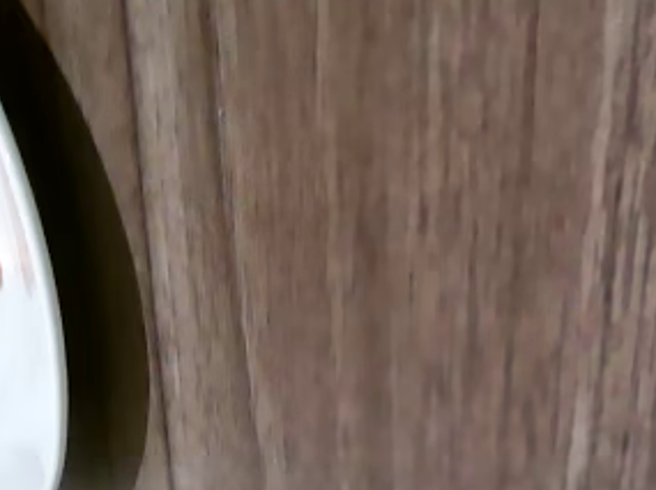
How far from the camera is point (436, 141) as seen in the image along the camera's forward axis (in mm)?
134

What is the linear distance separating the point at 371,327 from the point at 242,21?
0.199 ft

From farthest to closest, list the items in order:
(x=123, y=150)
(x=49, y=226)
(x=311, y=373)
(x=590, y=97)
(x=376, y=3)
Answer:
(x=49, y=226)
(x=123, y=150)
(x=311, y=373)
(x=376, y=3)
(x=590, y=97)

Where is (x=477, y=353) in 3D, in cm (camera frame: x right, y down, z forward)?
(2.6, 1.8, 13.5)

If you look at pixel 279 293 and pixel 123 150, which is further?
pixel 123 150

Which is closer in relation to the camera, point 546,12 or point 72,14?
point 546,12

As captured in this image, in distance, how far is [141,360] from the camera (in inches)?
8.03

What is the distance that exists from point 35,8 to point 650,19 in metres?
0.144

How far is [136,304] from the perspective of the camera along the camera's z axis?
200 millimetres

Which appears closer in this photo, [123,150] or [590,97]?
[590,97]

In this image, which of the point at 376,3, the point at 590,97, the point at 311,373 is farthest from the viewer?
the point at 311,373

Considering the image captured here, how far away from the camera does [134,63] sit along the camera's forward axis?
18.3 centimetres

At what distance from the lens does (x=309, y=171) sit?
6.07 inches

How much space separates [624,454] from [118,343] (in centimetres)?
13.5

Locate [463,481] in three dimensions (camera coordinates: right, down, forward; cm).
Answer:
(2.5, 4.3, 14.1)

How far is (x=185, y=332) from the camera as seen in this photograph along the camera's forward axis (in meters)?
0.190

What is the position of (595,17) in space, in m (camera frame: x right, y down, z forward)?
(0.036, -0.031, 0.113)

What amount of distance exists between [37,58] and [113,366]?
75mm

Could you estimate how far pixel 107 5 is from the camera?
0.606 feet

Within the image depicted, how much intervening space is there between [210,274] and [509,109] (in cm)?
8.1

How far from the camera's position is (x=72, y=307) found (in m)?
0.220

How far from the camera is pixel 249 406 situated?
0.588 ft

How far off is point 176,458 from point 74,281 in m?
0.053
